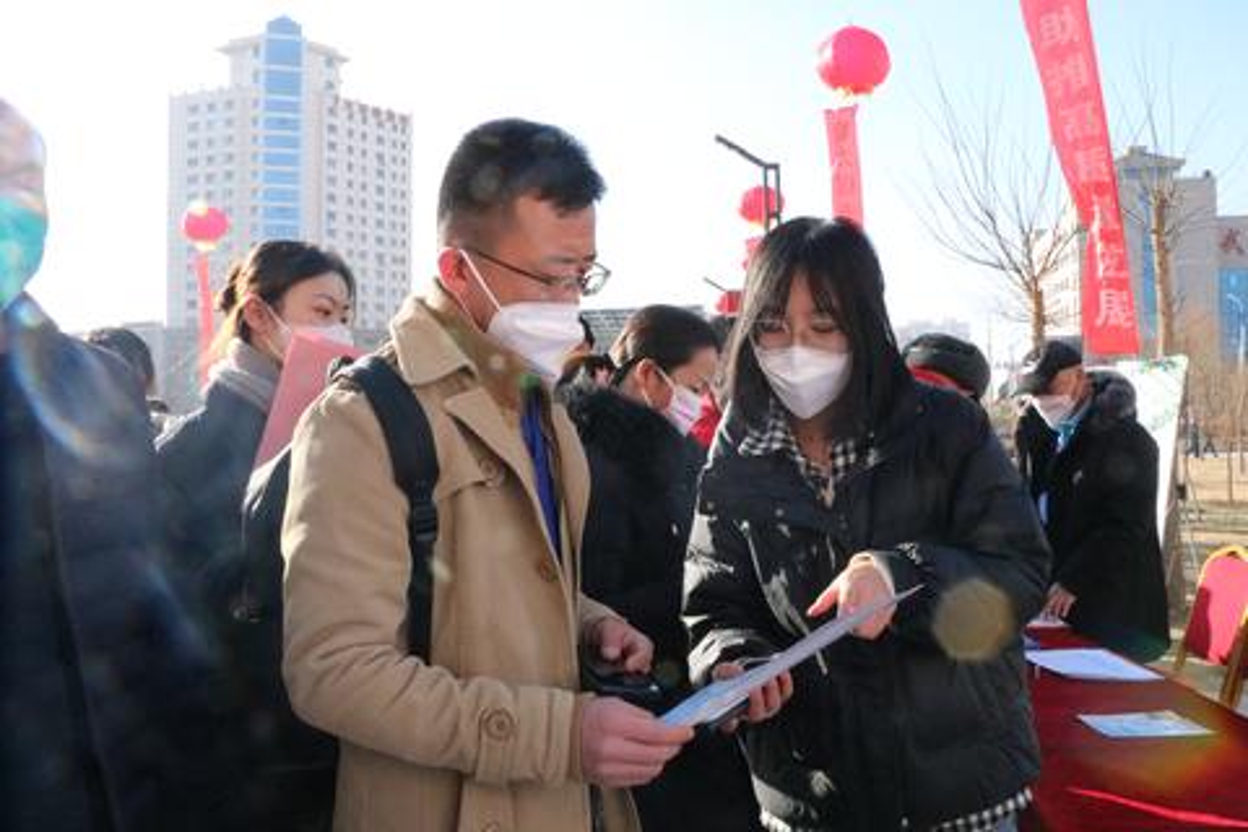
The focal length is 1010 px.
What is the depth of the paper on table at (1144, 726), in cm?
245.7
